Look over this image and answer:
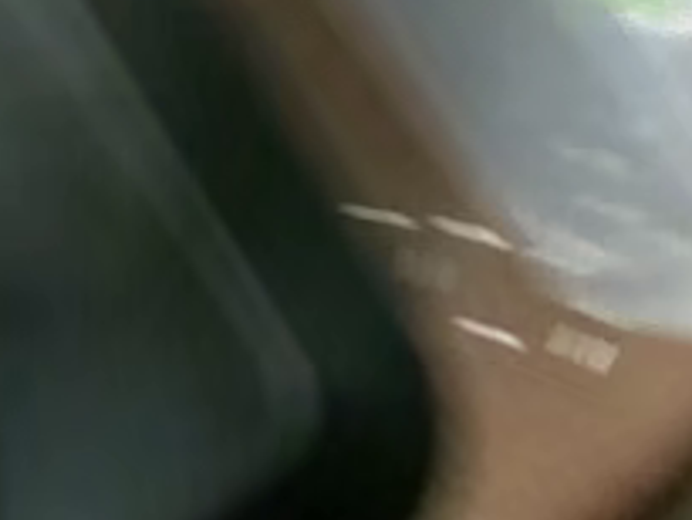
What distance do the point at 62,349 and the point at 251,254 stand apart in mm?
40

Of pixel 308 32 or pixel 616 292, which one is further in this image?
pixel 616 292

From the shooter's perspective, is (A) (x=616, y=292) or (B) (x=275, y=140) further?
(A) (x=616, y=292)

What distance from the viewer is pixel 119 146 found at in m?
0.19

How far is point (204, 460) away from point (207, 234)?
1.65 inches

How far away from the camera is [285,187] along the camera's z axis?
0.691ft

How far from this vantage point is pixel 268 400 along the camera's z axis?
0.685ft

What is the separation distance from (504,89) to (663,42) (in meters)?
0.04

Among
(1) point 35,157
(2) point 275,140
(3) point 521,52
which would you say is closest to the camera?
(1) point 35,157

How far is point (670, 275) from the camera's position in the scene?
0.818 ft

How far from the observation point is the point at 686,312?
0.25m

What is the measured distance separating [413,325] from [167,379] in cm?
5.2

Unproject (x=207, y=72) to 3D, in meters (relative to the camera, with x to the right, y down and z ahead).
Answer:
(-0.026, -0.034, 0.203)

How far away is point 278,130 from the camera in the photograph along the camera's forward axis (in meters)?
0.21

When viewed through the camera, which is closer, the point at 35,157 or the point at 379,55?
the point at 35,157

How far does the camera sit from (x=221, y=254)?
0.670 feet

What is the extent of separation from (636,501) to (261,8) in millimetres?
129

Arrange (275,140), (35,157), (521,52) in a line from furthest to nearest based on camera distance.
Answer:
(521,52) → (275,140) → (35,157)

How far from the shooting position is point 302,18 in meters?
0.21

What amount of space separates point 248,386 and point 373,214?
0.136 ft

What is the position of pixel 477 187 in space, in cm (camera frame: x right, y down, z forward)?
(2.4, -1.4, 23.0)

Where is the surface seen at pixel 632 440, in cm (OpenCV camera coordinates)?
(5.8, 3.8, 24.7)

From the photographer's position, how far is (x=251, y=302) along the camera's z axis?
0.21m
